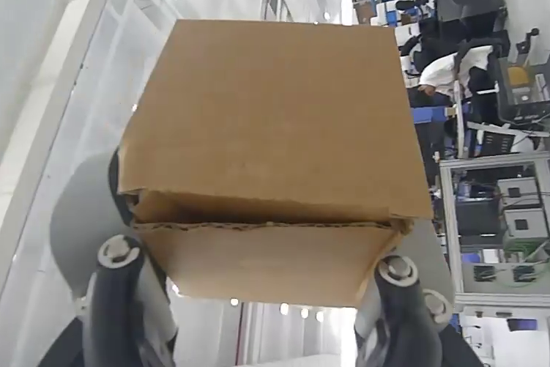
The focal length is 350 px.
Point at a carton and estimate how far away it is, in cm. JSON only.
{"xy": [273, 154], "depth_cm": 8.9}
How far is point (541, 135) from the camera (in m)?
2.720
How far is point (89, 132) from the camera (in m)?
5.213
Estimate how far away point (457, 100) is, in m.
2.898
